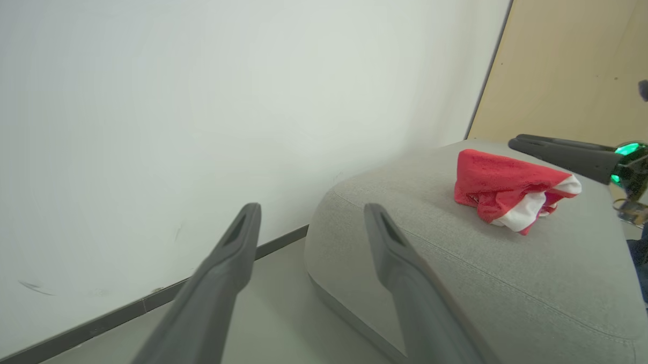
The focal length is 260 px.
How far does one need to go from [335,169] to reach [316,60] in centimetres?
37.9

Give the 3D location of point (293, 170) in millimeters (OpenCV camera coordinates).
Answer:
(-95, -35, 816)

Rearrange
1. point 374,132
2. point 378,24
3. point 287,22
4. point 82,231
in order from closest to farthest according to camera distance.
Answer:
1. point 82,231
2. point 287,22
3. point 378,24
4. point 374,132

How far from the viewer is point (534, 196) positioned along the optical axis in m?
0.372

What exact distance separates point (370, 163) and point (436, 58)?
545 mm

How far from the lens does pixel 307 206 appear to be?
926 millimetres

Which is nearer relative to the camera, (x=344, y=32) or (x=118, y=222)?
(x=118, y=222)

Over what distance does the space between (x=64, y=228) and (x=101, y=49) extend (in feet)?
1.069

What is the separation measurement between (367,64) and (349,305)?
2.388 feet

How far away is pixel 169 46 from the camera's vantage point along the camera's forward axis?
1.573 ft

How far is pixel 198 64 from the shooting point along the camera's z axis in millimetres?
526

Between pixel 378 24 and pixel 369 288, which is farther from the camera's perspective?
pixel 378 24

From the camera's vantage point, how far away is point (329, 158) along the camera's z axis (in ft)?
2.996

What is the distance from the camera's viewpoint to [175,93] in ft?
1.688

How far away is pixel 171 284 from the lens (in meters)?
0.648

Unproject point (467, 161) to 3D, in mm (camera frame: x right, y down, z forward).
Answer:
(237, -35, 433)

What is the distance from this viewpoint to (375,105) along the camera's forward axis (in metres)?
0.983

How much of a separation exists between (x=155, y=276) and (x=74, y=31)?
519 millimetres

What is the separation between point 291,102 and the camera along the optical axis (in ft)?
2.357

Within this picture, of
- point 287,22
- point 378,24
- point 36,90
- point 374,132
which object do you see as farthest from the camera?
point 374,132

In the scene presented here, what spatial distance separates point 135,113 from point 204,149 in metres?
0.150

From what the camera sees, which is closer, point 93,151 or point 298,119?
point 93,151

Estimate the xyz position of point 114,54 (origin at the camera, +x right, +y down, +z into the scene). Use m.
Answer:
(-0.353, -0.216, 0.426)
